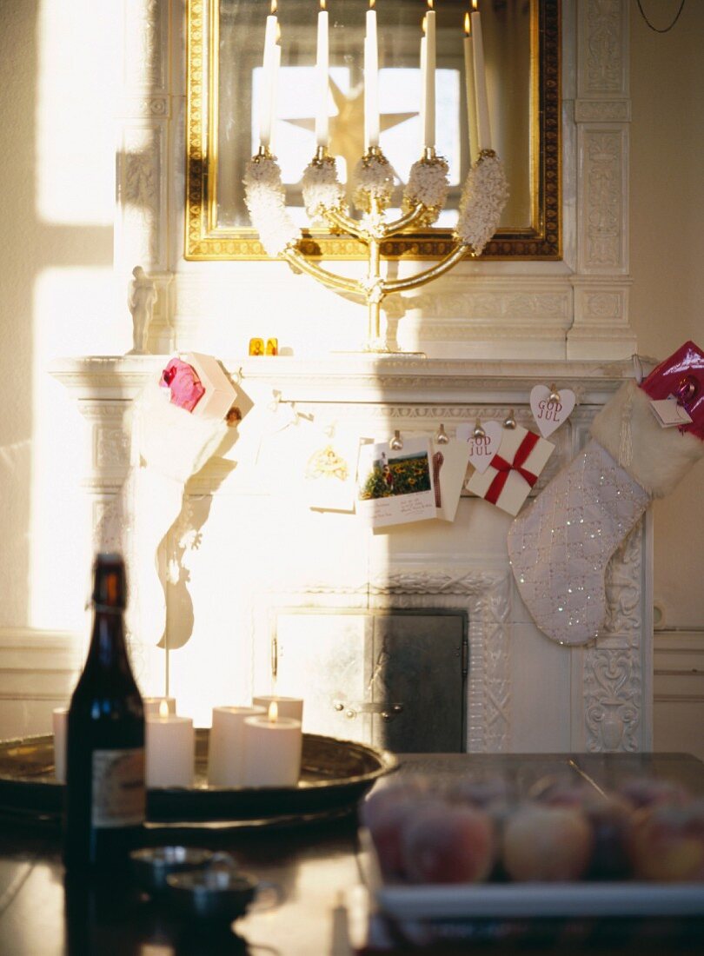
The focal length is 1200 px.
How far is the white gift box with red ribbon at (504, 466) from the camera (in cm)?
271.5
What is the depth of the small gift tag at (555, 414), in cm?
268.6
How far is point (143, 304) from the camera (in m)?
2.78
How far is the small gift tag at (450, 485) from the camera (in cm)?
272.1
